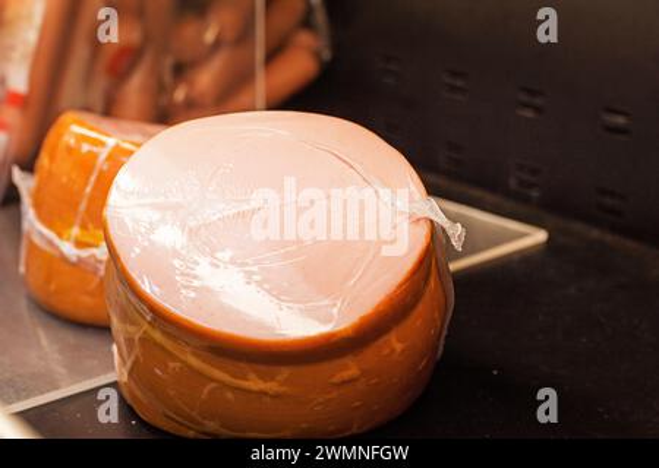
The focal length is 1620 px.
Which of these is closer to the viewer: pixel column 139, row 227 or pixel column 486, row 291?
Pixel column 139, row 227 is in front.
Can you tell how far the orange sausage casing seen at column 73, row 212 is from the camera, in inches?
That's 26.7 inches.
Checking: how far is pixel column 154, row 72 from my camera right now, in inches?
About 32.0 inches from the camera.
